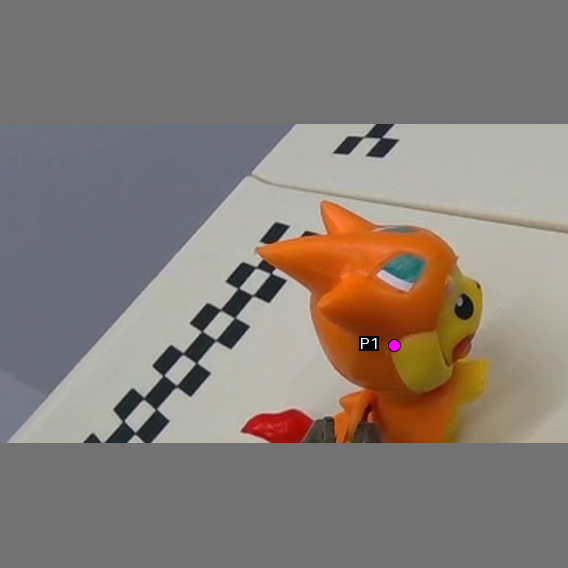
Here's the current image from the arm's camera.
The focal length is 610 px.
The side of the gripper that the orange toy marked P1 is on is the right.
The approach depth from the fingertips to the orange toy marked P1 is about 0.008 meters.
